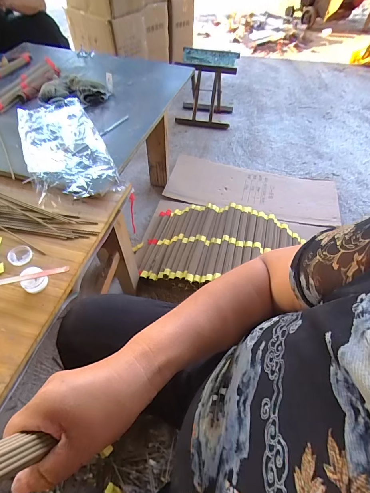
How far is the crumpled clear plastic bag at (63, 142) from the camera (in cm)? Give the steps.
Edges: (63, 100), (83, 198)
True size ≈ 23.8 cm
Apparent size = √((83 - 63)² + (198 - 100)²) = 100 px
Focal length ≈ 280 px
Depth = focal length · true size / apparent size = 280 · 23.8 / 100 = 66.6 cm
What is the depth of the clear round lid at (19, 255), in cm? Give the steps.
Edges: (6, 255), (32, 255)
True size ≈ 4.6 cm
Apparent size = 32 - 6 = 26 px
Depth = focal length · true size / apparent size = 280 · 4.6 / 26 = 49.5 cm
